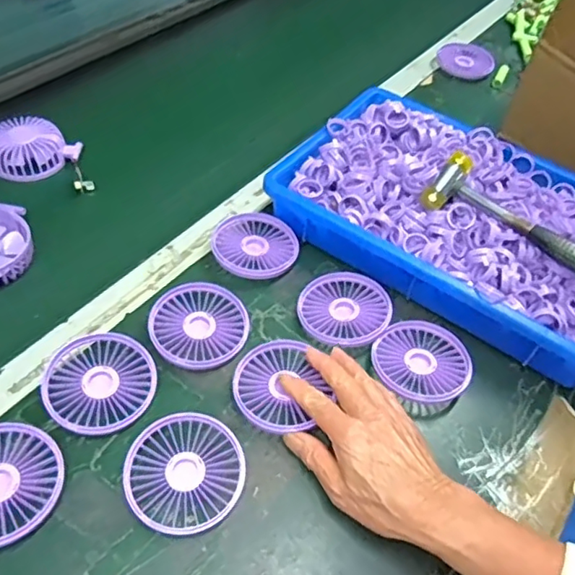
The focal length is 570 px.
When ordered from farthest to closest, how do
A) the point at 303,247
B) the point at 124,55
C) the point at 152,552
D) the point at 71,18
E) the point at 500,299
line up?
the point at 71,18
the point at 124,55
the point at 303,247
the point at 500,299
the point at 152,552

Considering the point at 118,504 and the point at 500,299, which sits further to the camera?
the point at 500,299

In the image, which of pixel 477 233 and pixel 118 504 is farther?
pixel 477 233

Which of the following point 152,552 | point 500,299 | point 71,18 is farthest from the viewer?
point 71,18

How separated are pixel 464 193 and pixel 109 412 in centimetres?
38.1

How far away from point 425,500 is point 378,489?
0.105ft

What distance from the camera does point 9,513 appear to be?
401mm

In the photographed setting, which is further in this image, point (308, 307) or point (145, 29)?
point (145, 29)

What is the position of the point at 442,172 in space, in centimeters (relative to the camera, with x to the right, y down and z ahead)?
(15.3, -11.4, 56.2)

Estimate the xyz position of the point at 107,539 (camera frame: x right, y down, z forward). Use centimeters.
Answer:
(-12.8, 18.0, 40.7)

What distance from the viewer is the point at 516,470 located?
0.468 metres

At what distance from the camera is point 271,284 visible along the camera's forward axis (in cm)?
56.8

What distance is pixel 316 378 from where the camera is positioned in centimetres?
48.4

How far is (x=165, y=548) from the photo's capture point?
0.404 metres

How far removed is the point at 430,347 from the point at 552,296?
117mm

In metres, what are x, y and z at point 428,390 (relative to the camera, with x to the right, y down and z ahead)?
(0.125, 0.091, 0.503)

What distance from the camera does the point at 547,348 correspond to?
19.24 inches

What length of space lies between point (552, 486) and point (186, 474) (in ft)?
0.970

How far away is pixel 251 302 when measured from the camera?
555mm

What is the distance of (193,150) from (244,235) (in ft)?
1.513

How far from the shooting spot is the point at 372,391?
1.502ft

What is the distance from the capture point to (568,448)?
0.484 metres

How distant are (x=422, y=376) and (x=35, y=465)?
12.76 inches
